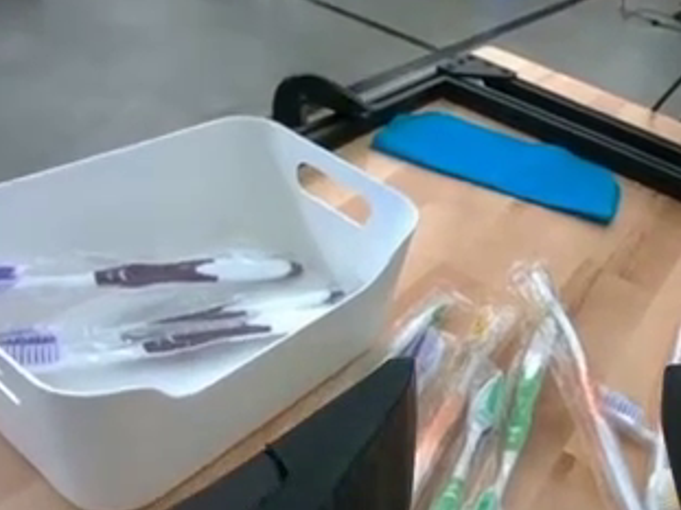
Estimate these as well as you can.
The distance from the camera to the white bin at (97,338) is 359 millimeters.
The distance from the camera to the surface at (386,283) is 358 millimeters.
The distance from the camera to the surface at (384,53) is 2962 millimeters.
